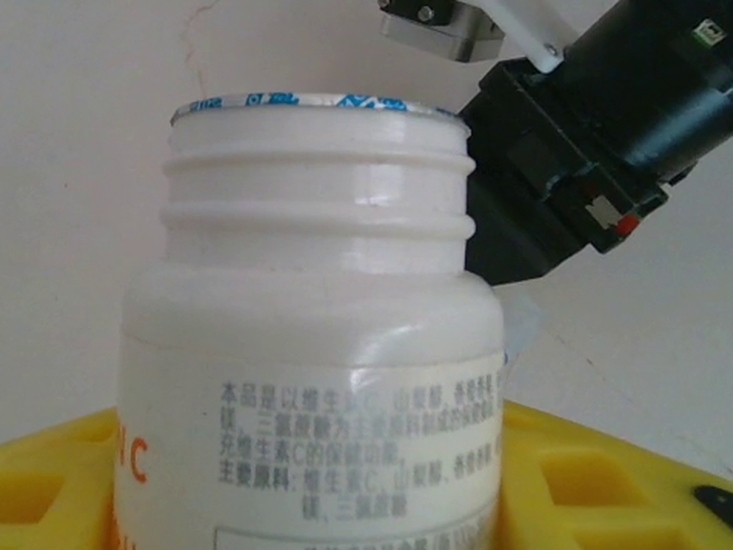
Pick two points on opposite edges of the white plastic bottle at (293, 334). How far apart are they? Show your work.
Actual size ≈ 4.1 cm
Edges: (124, 332), (503, 338)
Apparent size = sqrt((503 - 124)^2 + (338 - 332)^2) = 379 px
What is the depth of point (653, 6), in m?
0.18
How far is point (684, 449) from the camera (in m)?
0.26
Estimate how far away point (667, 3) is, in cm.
17.5
